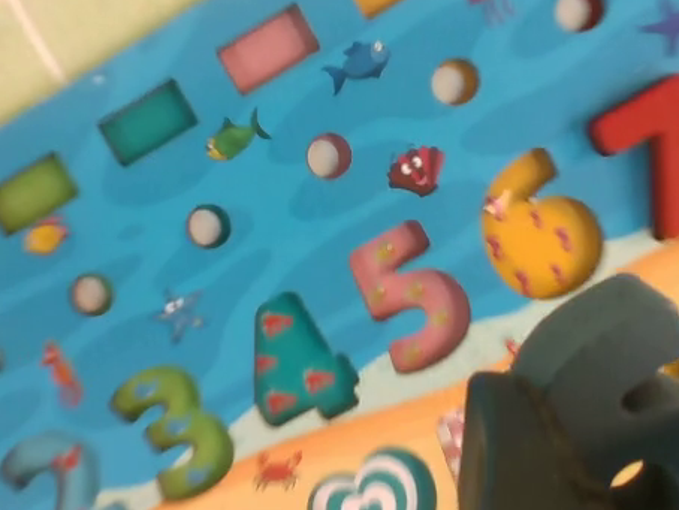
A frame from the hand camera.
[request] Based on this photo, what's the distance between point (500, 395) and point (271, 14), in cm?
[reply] 18.1cm
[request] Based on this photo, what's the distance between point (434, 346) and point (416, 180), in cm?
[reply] 4.9cm
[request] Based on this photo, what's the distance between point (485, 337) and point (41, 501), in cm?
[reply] 14.5cm
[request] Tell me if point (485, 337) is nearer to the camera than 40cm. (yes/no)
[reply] Yes
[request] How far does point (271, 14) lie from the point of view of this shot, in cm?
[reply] 26.2cm
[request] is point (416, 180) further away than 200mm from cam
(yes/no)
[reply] Yes
